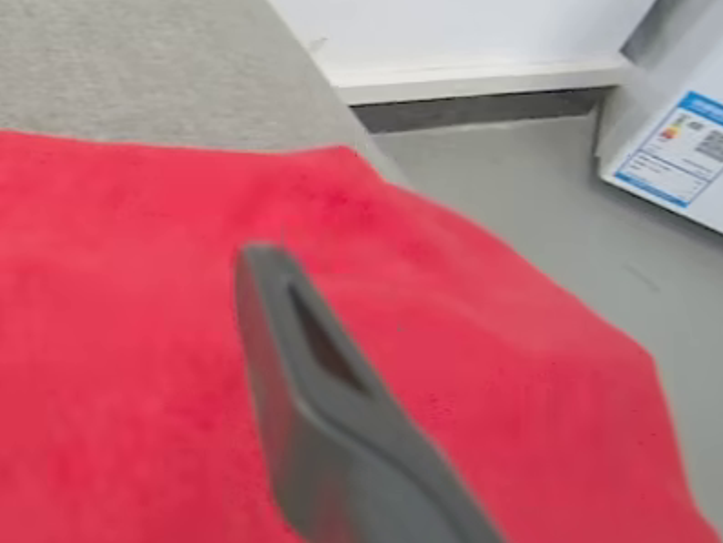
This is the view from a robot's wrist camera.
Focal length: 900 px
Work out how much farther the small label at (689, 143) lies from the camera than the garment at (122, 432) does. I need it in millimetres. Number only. 757
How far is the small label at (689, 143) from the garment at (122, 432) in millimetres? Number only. 842
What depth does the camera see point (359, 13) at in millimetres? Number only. 792
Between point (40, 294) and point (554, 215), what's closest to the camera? point (40, 294)
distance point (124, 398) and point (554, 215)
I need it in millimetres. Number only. 865
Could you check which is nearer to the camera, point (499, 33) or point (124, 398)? point (124, 398)
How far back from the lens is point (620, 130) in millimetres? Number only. 992
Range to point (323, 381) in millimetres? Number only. 90
